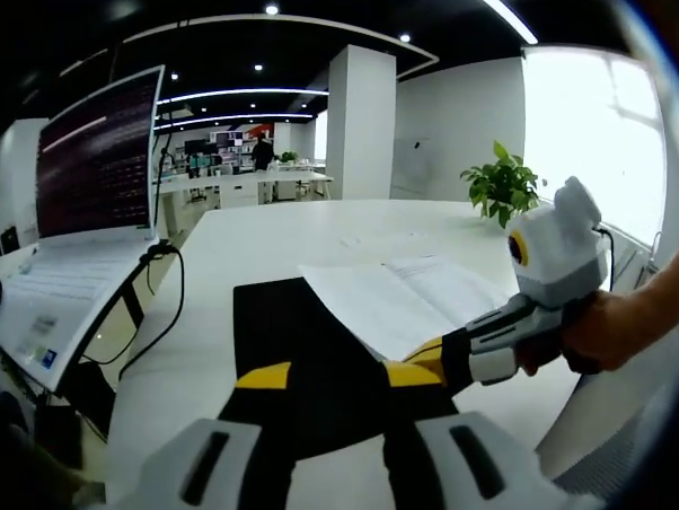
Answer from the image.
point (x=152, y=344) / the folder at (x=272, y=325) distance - 18.9 cm
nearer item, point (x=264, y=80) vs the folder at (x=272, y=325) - the folder at (x=272, y=325)
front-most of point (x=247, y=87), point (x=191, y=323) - point (x=191, y=323)
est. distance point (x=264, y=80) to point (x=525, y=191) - 531.9 cm
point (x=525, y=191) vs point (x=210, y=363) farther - point (x=525, y=191)
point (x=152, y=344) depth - 24.2 cm
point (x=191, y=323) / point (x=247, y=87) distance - 557.1 cm
